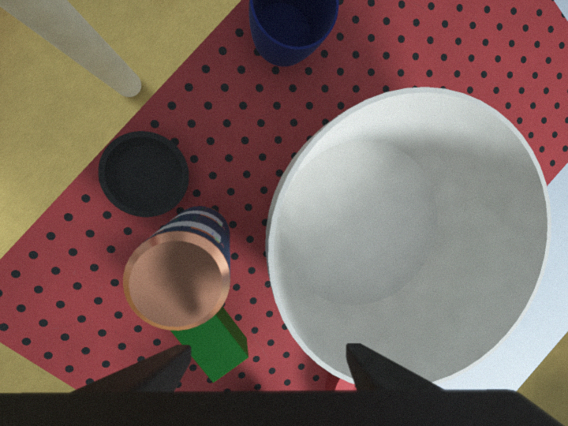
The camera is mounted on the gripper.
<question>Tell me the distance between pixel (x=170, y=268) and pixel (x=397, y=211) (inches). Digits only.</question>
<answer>9.4</answer>
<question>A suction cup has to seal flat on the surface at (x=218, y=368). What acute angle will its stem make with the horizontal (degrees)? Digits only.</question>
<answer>90</answer>
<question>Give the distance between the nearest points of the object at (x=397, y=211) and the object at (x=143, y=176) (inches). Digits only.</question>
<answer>3.0</answer>
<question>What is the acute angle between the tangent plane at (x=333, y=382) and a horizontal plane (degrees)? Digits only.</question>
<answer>89</answer>
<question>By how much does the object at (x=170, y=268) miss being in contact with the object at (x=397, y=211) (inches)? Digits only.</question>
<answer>0.9</answer>
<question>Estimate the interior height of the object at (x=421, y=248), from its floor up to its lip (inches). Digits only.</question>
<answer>3.9</answer>
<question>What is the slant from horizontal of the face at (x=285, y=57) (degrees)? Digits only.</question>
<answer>86</answer>
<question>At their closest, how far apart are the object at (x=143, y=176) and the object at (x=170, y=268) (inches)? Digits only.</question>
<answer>0.3</answer>
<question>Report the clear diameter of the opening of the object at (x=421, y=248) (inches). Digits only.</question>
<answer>8.2</answer>
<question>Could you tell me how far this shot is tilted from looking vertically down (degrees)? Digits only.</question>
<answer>12</answer>
